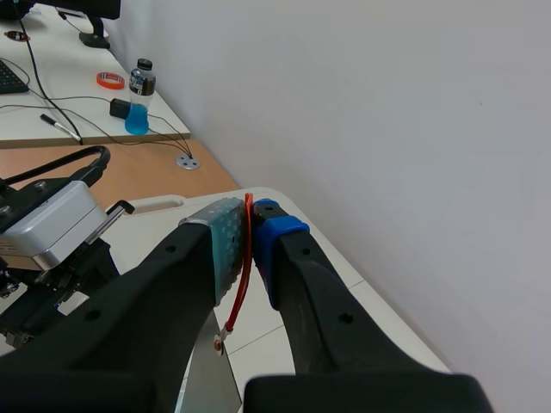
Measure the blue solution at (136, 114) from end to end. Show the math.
Actual size ~ 9.2 cm
Endpoints: (136, 104), (136, 134)
Size in the image = 134 - 104 = 30 px
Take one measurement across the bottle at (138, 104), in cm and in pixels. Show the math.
Actual size ~ 22.7 cm
Endpoints: (135, 134), (145, 58)
Size in the image = sqrt((145 - 135)**2 + (134 - 58)**2) = 77 px
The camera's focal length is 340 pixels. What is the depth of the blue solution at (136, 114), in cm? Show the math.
Depth = focal length * actual size / size in the image = 340 * 9.2 / 30 = 104.3 cm
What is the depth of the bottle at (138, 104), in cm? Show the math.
Depth = focal length * actual size / size in the image = 340 * 22.7 / 77 = 100.2 cm
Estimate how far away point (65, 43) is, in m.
1.295
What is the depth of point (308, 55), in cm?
74.9
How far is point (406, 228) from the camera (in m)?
0.663
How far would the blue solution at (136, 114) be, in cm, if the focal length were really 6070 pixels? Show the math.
Depth = focal length * actual size / size in the image = 6070 * 9.2 / 30 = 1861.5 cm
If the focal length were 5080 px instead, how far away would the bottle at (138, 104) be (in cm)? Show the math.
Depth = focal length * actual size / size in the image = 5080 * 22.7 / 77 = 1497.6 cm
